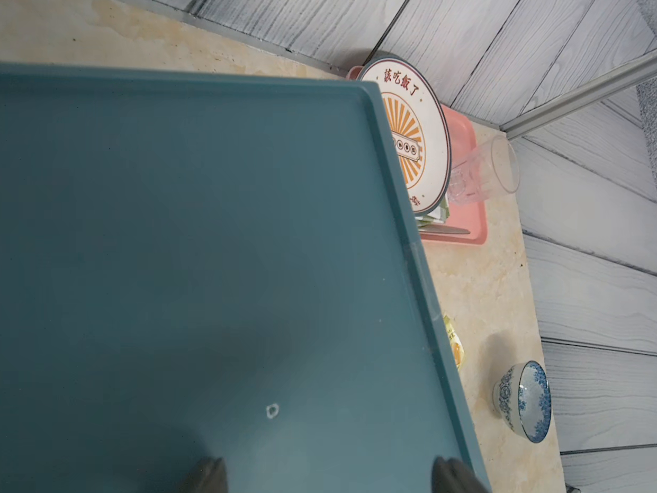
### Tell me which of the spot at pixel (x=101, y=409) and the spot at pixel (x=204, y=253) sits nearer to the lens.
Looks like the spot at pixel (x=101, y=409).

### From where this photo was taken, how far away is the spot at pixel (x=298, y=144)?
Approximately 14.3 centimeters.

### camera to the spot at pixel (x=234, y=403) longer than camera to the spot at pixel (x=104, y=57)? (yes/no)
No.

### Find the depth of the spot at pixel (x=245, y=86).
About 13.2 centimeters from the camera.

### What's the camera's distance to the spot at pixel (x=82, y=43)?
About 29.2 centimeters from the camera.

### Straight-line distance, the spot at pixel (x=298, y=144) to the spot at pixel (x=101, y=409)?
My estimate is 10.5 centimeters.

